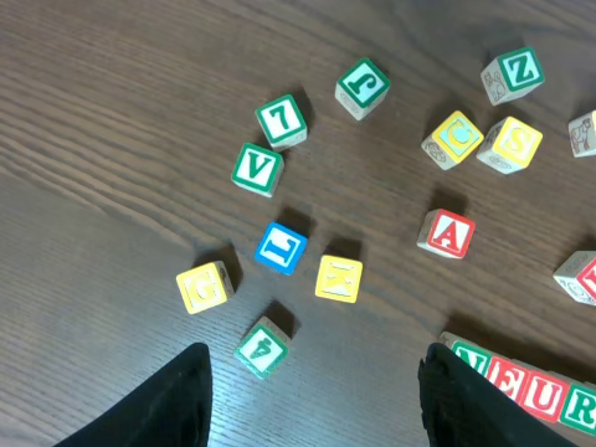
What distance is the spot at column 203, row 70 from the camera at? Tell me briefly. About 33.5 cm.
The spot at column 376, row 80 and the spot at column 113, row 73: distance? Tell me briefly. ~21.5 cm
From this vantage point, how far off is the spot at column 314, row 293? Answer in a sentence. The camera is 32.1 cm from the spot at column 314, row 293.
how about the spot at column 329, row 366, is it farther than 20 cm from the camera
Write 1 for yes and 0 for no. 1
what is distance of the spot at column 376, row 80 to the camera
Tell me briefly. Looks like 29.9 cm.
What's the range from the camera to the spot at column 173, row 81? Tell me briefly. 33.5 cm from the camera.
